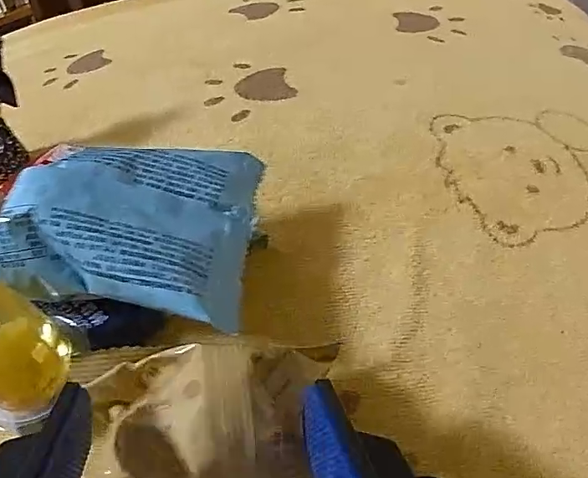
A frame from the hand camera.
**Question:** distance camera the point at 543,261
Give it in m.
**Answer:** 0.193 m.

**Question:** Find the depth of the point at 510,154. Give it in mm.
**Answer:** 242 mm.

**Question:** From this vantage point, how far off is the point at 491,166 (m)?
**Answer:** 0.238 m.

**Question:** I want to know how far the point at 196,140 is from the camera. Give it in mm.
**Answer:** 275 mm.

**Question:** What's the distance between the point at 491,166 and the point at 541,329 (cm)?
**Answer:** 9.4 cm.

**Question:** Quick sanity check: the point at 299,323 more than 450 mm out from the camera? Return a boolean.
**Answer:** False

